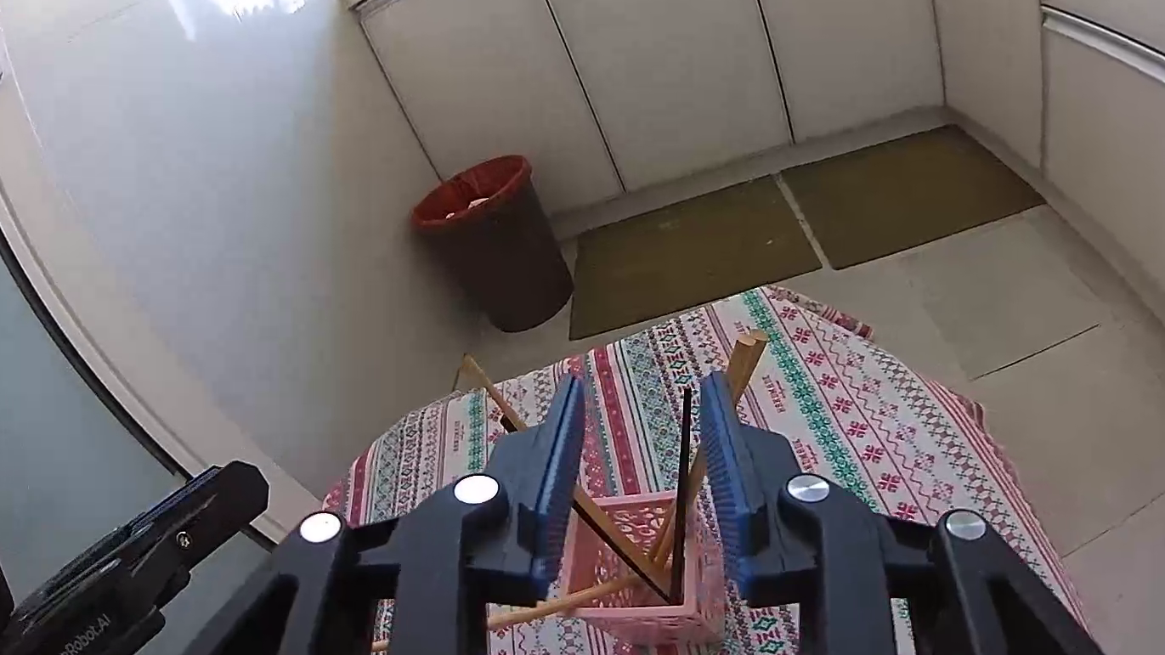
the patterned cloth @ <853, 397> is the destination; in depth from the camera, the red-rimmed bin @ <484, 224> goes closer
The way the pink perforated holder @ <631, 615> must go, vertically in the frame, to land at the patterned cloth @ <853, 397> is up.
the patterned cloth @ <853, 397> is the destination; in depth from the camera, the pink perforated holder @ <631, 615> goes farther
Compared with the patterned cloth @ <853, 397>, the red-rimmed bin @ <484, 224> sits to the left in the photo.
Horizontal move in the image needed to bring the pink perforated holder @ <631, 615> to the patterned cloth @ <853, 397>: right.
